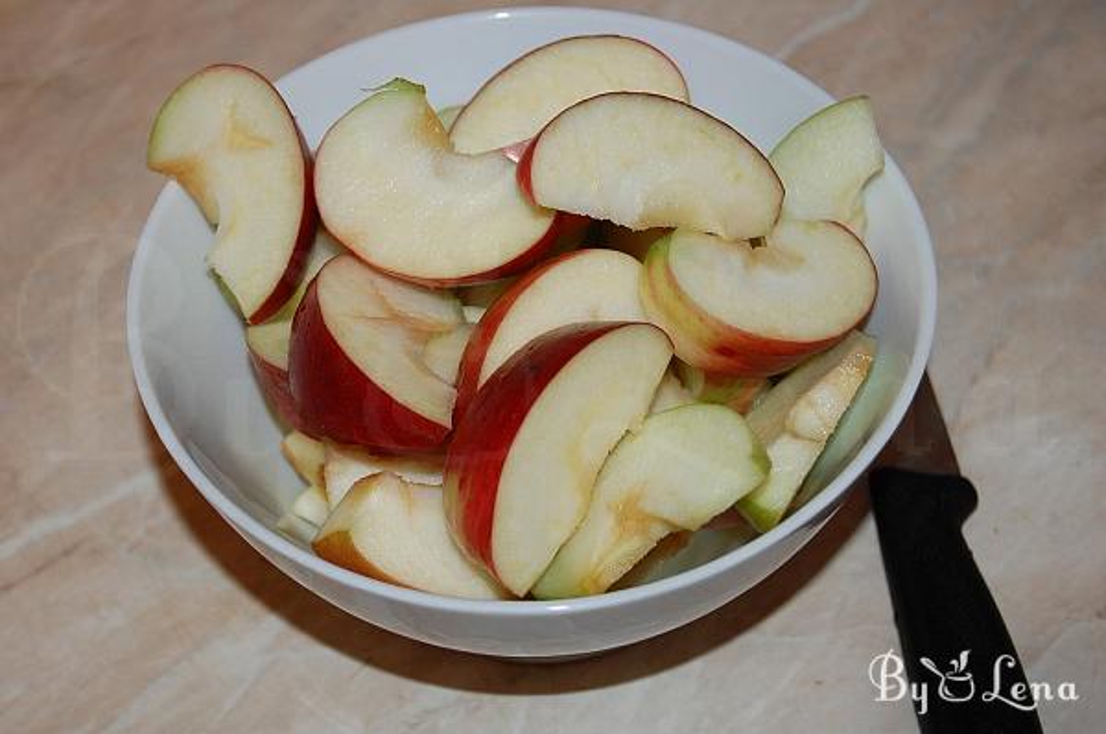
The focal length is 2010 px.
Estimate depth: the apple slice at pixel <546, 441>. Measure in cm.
Around 50.7cm.
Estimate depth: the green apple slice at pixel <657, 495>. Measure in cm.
Around 51.6cm.
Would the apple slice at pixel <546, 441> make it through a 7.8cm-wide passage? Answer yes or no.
Yes.
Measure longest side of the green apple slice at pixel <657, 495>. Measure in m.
Around 0.069m.
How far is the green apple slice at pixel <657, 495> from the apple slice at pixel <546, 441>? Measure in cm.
Around 3.3cm.
